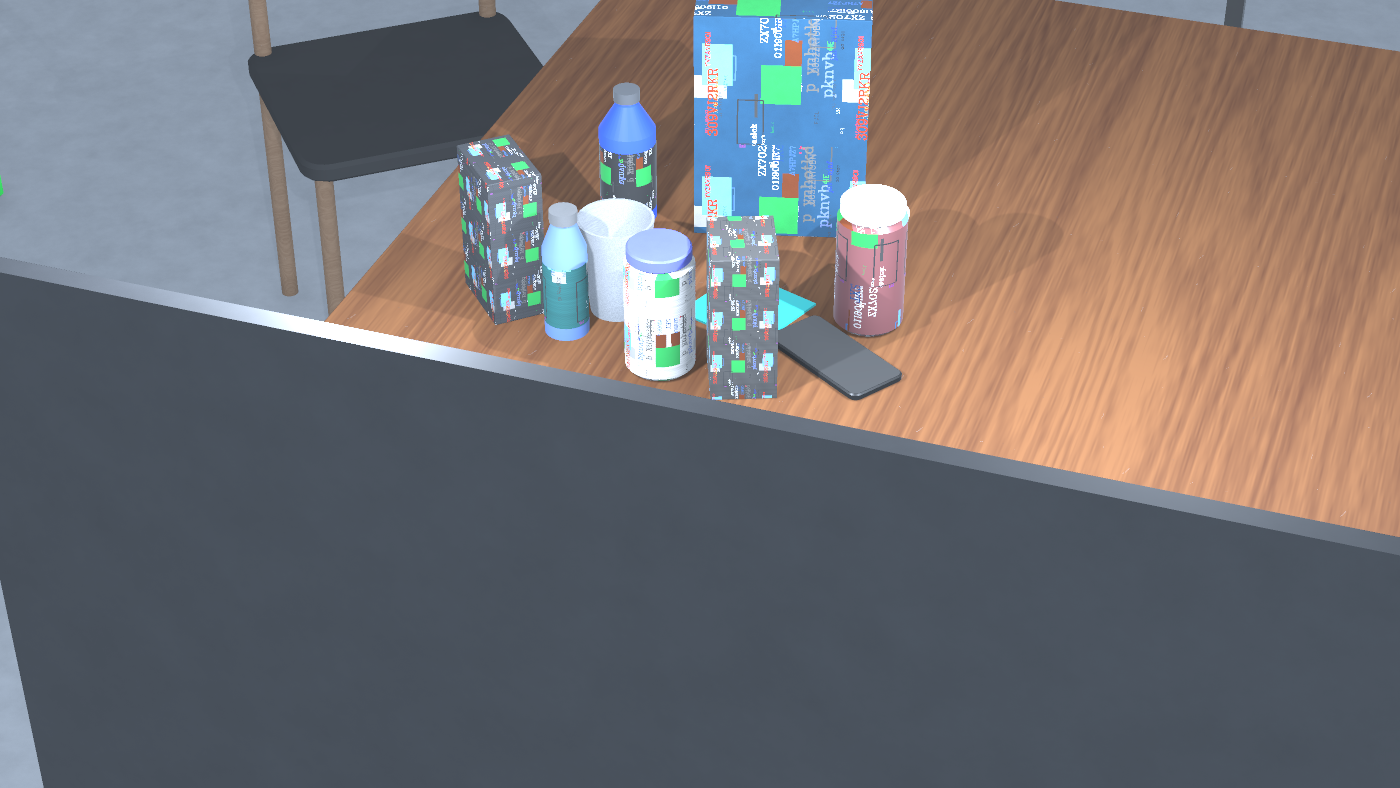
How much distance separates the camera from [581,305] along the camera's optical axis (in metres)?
2.625

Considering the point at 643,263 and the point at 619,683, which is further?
the point at 643,263

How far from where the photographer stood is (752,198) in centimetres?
279.1

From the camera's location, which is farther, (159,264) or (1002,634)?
(159,264)

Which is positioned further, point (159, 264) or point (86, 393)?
point (159, 264)

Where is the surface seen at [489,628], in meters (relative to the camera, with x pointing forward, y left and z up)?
(1.995, 0.169, -0.189)

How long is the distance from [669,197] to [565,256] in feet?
1.095

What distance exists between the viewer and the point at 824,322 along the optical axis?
8.714 ft

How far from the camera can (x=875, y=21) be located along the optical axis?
10.692ft

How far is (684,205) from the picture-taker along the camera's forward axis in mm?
2873

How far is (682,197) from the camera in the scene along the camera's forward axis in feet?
9.474

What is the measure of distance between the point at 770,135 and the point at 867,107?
113 millimetres

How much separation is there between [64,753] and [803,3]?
110.7cm

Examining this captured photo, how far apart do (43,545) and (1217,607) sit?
1.000m

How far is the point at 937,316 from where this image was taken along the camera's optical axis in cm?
268.0

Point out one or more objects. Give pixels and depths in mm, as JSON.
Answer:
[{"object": "jar", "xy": [870, 260], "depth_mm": 2587}, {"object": "box", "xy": [742, 307], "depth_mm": 2488}]

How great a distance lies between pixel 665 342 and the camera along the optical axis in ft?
8.352

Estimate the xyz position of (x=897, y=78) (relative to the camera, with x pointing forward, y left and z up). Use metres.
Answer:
(3.129, -0.249, 0.398)
